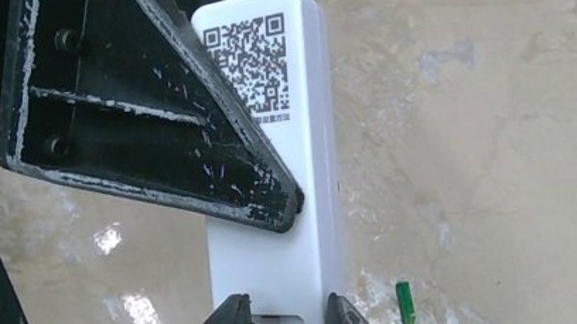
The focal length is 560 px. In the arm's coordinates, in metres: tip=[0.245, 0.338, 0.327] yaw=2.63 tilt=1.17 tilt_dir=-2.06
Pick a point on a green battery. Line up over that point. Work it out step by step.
Green battery: at (403, 293)
Going straight down, the gripper lands at: (289, 306)
Gap right in the image: about 0.078 m
Gap up in the image: about 0.062 m
Image right, in the arm's axes = (cos(yaw), sin(yaw)) = (cos(2.63), sin(2.63)) = (-0.872, 0.490)
Image up, in the arm's axes = (-sin(yaw), cos(yaw)) = (-0.490, -0.872)
Move = gap right * image right + gap up * image up = 0.078 * (-0.872, 0.490) + 0.062 * (-0.490, -0.872) = (-0.098, -0.016) m
New position = tip + move = (0.245, 0.338) + (-0.098, -0.016) = (0.147, 0.322) m
Length of the move = sqrt((-0.098)^2 + (-0.016)^2) = 0.099 m
Lined up to begin with (within 0.02 m)? 0.099 >= 0.02, so no
